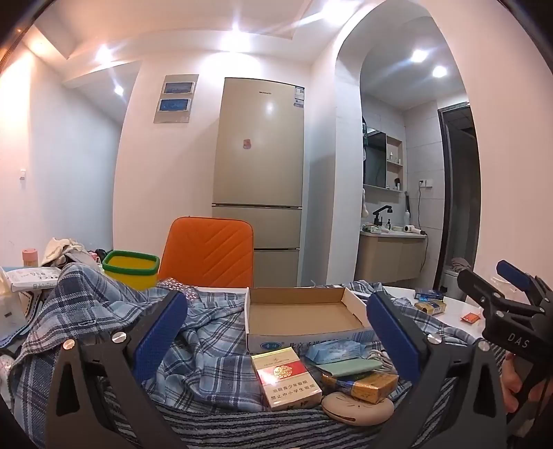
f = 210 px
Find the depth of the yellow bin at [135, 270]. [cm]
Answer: ~37.2cm
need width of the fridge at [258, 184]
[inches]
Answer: ~20.2in
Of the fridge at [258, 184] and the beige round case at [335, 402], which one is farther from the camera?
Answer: The fridge
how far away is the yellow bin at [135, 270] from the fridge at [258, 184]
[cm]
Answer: ~90.1cm
